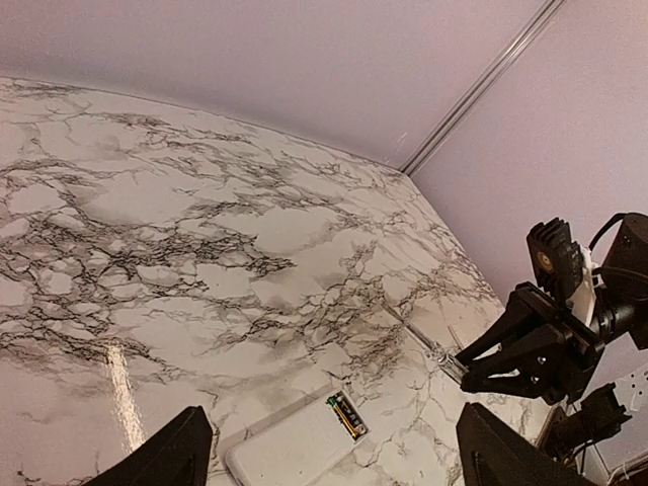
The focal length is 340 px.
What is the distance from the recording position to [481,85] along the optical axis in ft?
2.633

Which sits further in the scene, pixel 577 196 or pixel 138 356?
pixel 577 196

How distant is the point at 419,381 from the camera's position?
15.22 inches

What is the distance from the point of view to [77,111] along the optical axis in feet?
1.101

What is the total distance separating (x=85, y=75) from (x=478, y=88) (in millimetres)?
906

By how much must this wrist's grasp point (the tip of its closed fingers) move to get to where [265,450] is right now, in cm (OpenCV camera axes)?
(-4.7, 8.9, 11.9)

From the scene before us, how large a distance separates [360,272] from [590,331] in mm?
311

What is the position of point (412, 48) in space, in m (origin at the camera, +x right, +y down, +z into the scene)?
(0.178, -0.437, 0.639)

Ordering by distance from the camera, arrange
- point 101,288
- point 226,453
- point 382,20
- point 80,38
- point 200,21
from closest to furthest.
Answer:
1. point 226,453
2. point 101,288
3. point 80,38
4. point 200,21
5. point 382,20

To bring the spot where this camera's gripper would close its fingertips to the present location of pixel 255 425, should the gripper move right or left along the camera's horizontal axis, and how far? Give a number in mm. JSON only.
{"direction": "left", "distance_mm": 59}

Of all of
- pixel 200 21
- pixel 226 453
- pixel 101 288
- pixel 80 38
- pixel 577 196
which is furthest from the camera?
pixel 577 196

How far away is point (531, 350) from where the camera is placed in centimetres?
20.7

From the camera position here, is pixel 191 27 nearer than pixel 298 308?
No

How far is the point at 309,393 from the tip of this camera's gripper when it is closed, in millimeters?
211

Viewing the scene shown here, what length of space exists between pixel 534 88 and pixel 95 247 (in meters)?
0.965

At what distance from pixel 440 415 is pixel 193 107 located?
0.605 meters

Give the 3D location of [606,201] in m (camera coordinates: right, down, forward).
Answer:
(0.627, -0.109, 0.596)

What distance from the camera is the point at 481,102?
828 mm

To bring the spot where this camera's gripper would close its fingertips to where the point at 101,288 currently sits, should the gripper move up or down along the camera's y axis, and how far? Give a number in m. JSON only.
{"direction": "up", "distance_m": 0.022}

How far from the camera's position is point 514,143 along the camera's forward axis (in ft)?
2.505

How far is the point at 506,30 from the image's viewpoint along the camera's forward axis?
0.692 metres

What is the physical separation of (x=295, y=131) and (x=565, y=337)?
24.54 inches

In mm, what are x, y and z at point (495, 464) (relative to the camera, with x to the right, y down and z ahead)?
(41, 53, 67)

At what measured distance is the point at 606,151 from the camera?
59.2cm

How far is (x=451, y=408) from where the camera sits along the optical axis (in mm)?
383

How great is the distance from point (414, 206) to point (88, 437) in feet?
2.496

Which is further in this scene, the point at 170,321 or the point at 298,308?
the point at 298,308
